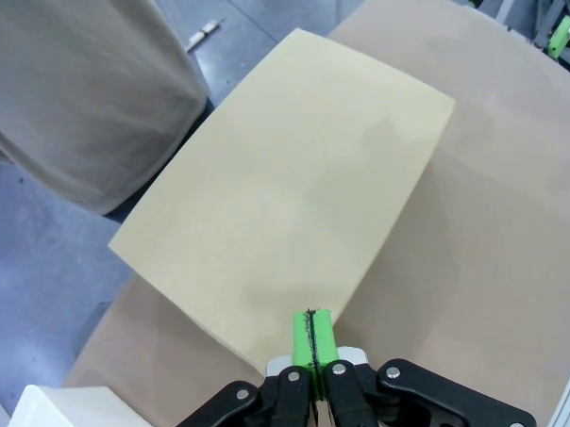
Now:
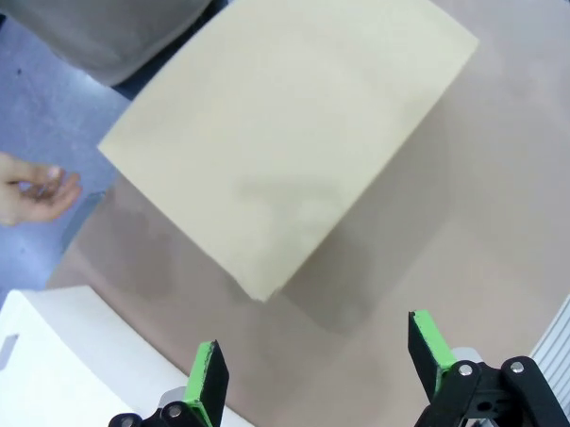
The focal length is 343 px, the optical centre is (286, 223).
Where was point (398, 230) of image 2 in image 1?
[411, 299]
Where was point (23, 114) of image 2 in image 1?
[27, 224]
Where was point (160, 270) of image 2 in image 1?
[179, 368]
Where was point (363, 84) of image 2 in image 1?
[355, 162]
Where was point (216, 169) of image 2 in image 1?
[227, 259]
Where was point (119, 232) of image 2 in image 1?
[134, 333]
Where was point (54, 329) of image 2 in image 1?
[74, 425]
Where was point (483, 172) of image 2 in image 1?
[483, 226]
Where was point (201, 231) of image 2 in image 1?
[218, 321]
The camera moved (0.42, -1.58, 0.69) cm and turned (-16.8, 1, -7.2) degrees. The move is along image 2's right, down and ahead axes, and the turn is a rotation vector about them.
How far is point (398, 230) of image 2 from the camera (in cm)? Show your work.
Same point in image 1: (411, 299)
Lens distortion: too large to triangulate
Depth by eye ≈ 39.7 cm
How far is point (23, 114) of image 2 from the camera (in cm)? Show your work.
Same point in image 1: (27, 224)
Lens distortion: too large to triangulate
Depth by eye ≈ 140.3 cm
